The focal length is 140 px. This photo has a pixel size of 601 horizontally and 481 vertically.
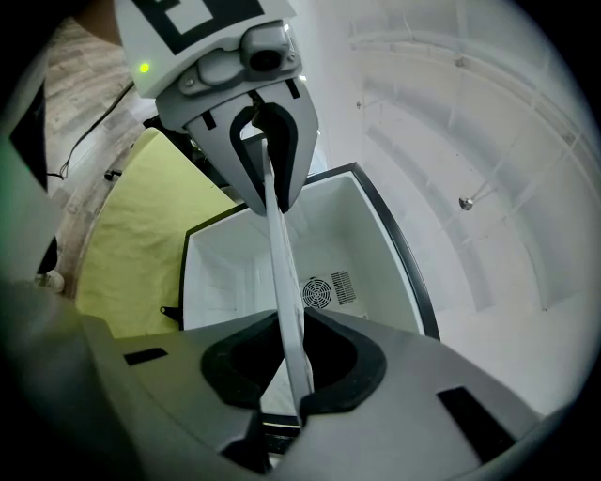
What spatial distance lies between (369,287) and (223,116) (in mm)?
399

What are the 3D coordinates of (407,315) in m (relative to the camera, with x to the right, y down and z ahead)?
(0.154, 0.111, 0.160)

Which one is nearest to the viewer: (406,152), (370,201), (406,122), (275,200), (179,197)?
(275,200)

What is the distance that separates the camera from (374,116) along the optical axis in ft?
8.10

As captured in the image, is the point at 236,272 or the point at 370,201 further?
the point at 236,272

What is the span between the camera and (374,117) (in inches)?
98.85

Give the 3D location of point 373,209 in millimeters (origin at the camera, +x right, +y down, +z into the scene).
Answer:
(121, -46, 216)

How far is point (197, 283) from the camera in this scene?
0.962ft

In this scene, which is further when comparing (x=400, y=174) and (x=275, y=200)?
(x=400, y=174)

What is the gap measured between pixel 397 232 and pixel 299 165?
0.576ft

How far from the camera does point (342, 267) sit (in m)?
0.39

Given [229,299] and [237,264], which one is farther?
[237,264]

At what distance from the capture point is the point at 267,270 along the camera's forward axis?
0.45m

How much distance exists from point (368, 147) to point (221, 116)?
4.27 meters

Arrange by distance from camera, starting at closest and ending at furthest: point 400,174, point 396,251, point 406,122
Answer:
point 396,251
point 406,122
point 400,174

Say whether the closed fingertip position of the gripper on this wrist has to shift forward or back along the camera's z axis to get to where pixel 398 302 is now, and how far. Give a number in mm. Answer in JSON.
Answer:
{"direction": "forward", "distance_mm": 76}

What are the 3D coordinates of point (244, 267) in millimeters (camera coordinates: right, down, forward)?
(-188, 100, 459)

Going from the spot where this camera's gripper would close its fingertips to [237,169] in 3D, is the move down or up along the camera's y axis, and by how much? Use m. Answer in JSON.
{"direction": "up", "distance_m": 0.104}

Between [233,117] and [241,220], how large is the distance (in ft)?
0.84

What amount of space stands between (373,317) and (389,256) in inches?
8.55

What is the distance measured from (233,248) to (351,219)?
0.33 meters

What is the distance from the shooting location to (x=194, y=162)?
0.66 metres

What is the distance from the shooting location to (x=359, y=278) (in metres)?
0.36

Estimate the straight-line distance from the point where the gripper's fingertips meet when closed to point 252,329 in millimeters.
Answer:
44

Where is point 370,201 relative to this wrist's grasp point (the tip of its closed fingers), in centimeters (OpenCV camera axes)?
(12.8, -11.5, 11.7)

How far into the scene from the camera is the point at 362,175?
0.25 m

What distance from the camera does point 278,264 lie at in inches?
3.61
